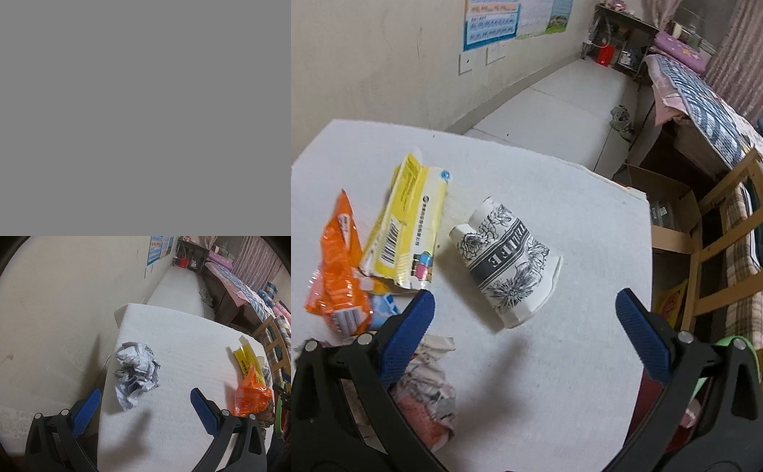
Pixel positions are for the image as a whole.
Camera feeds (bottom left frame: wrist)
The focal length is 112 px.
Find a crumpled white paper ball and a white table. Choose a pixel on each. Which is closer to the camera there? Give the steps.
Crumpled white paper ball: at (137, 370), depth ≈ 10.9 cm
White table: at (182, 337), depth ≈ 20.9 cm
Comparison: 10.9 < 20.9
Closer to the camera: crumpled white paper ball
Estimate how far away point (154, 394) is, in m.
0.156
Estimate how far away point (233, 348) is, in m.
0.223
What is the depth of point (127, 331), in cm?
19.8
